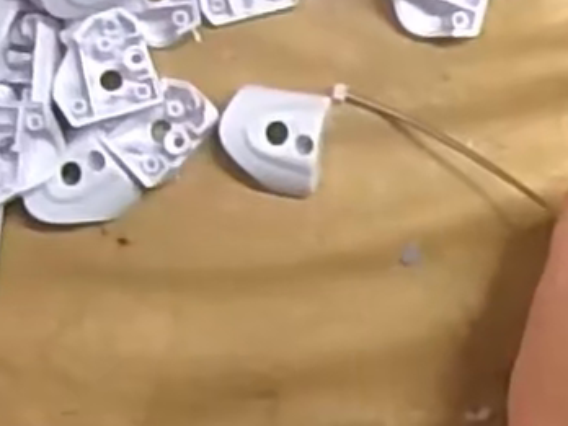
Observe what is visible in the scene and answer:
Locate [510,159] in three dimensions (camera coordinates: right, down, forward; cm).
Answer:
(6.9, -1.7, 35.0)

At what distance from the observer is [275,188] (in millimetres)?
350

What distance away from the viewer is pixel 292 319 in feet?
1.165

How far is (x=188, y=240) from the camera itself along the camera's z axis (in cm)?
36.2

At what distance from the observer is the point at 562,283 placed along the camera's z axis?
28.6 centimetres

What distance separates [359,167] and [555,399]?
0.106 metres

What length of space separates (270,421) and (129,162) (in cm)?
9.2

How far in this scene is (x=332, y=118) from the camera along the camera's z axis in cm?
35.4

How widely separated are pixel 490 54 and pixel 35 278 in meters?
0.161

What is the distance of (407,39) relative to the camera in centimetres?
35.1

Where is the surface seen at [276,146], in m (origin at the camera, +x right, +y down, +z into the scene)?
(-0.002, -0.020, 0.346)

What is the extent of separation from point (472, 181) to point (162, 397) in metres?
0.118

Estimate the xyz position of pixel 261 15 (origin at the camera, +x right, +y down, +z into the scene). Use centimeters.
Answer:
(-0.7, -6.3, 35.9)

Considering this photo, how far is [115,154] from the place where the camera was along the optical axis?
35.3 centimetres

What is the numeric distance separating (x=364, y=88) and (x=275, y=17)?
37mm

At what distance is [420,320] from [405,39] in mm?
87

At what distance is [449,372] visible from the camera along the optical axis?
0.350 m

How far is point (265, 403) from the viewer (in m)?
0.358
